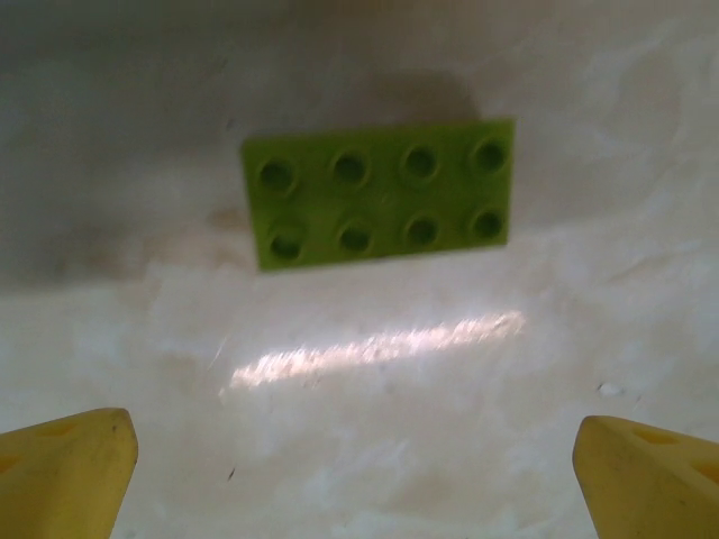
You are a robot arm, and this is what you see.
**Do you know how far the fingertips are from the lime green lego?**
~2 inches

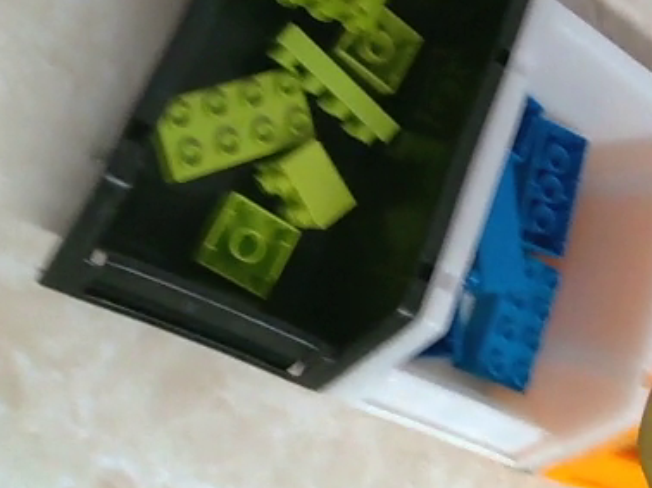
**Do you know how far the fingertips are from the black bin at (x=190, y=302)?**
~6 inches

